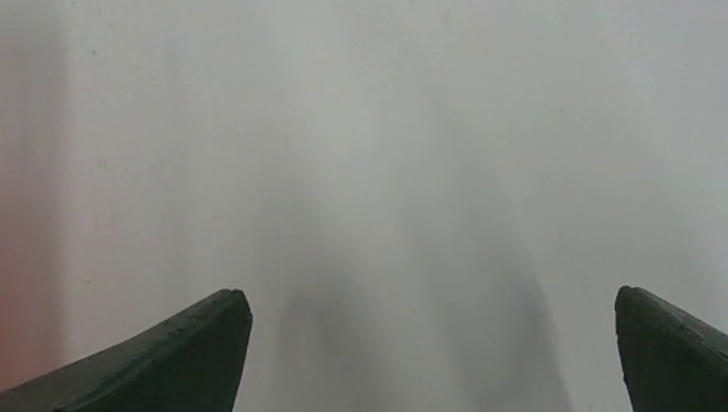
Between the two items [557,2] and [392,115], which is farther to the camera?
[557,2]

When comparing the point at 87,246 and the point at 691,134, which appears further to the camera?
the point at 691,134

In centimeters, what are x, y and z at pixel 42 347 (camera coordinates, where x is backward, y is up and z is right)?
(-17.8, -3.8, -8.4)

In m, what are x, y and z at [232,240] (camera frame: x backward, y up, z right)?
(-0.193, -0.010, -0.037)

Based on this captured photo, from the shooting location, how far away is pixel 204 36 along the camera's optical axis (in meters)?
0.219

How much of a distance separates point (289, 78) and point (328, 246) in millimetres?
59

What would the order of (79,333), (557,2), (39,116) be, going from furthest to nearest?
(557,2) > (39,116) > (79,333)

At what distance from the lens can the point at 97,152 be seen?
0.201 metres

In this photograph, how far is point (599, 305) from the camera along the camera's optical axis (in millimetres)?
190

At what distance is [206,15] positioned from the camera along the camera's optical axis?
222mm

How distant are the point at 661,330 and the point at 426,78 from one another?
0.421 ft

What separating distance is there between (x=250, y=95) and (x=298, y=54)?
0.022 meters

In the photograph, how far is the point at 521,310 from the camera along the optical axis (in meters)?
0.188

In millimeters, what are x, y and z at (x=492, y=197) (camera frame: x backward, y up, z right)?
(-202, 3, 41)

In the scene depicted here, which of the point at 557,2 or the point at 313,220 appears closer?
the point at 313,220

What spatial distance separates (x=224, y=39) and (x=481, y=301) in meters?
0.120

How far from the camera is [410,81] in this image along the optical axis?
217 millimetres

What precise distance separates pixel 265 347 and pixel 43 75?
0.110 m

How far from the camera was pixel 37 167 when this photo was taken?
0.198m

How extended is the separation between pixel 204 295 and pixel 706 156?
171mm

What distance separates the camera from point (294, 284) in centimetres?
18.8

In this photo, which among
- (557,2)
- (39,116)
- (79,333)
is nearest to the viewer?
(79,333)

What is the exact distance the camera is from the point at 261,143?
0.672 feet
